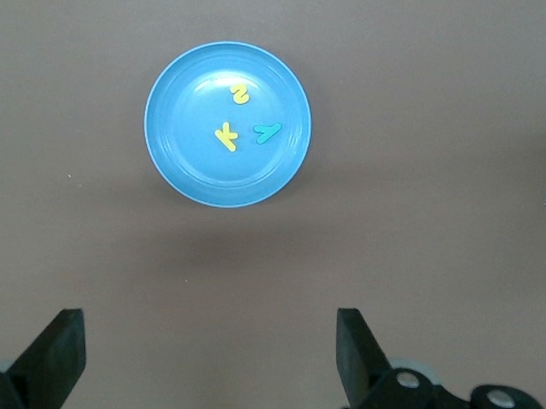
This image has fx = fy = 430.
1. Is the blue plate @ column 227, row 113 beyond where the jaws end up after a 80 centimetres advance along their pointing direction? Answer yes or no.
no
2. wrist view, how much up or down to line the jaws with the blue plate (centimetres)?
up: 8.3 centimetres
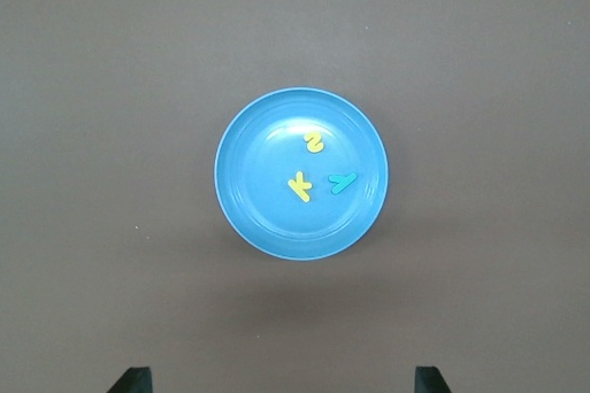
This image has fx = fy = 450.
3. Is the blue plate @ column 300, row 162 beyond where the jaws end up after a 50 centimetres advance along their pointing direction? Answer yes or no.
no
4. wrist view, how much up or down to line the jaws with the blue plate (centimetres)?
up: 8.4 centimetres
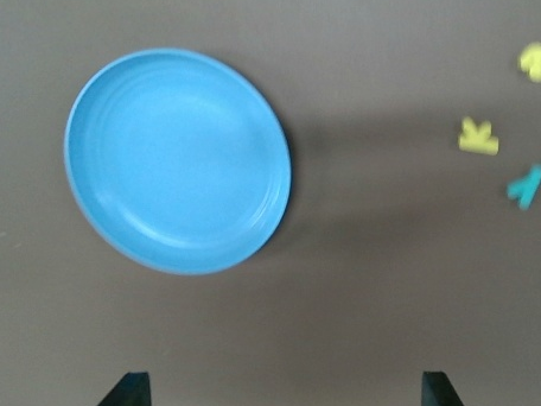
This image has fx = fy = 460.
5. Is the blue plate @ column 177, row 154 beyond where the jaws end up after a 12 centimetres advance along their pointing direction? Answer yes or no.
yes
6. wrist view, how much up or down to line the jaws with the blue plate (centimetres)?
up: 8.8 centimetres
